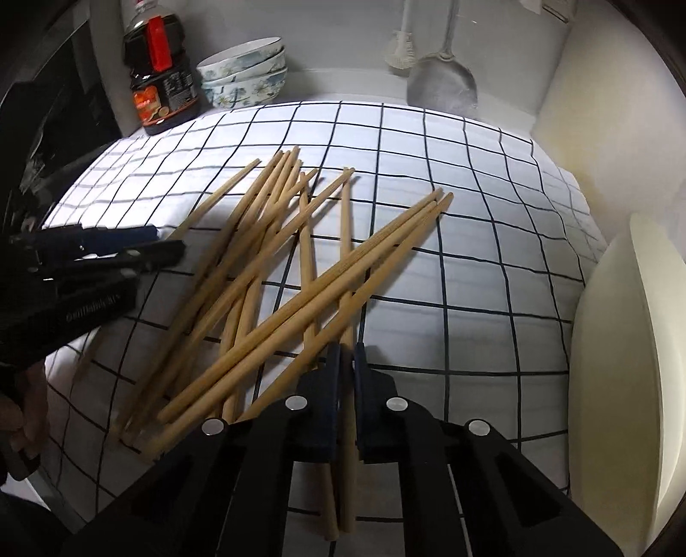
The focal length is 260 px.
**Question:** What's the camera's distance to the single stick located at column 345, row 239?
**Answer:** 6.4 inches.

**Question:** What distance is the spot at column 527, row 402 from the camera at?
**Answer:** 4.5 inches.

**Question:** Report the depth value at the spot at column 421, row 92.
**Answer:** 9.5 inches.

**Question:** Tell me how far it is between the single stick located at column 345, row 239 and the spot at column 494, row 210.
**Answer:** 5.2 inches.

